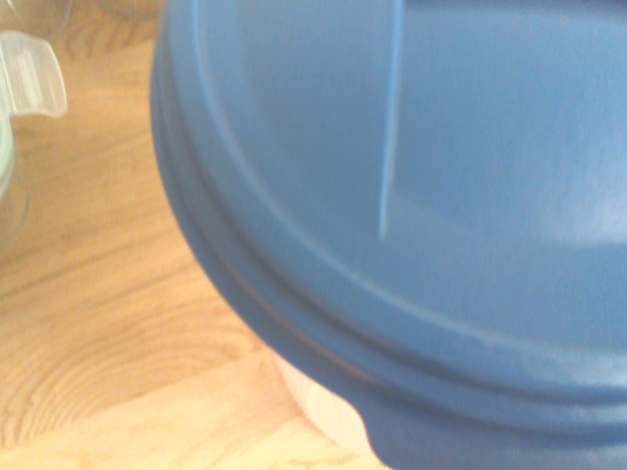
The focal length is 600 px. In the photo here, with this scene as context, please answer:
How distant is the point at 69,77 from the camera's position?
1.126ft

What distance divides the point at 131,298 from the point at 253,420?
0.09m

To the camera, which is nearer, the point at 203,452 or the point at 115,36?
the point at 203,452

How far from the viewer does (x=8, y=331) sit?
0.29m

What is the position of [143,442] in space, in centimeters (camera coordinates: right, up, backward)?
(-7.6, -9.3, -27.3)

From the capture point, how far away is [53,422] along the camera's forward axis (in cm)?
27.6

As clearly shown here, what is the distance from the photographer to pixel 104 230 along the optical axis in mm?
311

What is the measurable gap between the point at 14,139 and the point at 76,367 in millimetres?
132

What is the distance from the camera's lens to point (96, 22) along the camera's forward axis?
358 millimetres

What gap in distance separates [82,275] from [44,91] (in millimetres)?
90

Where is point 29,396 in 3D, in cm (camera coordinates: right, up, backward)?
(-13.1, -7.5, -28.1)

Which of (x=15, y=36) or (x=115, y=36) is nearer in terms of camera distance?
(x=15, y=36)

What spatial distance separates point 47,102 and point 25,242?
0.08 meters

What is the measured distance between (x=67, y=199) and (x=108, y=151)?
34mm

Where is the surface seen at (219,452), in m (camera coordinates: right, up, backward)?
(-0.042, -0.098, -0.272)

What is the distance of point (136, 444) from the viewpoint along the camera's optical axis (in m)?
0.27

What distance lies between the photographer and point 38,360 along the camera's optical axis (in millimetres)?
287

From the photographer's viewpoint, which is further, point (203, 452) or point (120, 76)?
point (120, 76)

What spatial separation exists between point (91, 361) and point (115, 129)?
0.13 meters

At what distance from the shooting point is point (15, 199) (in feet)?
0.99

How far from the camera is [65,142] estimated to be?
0.33m
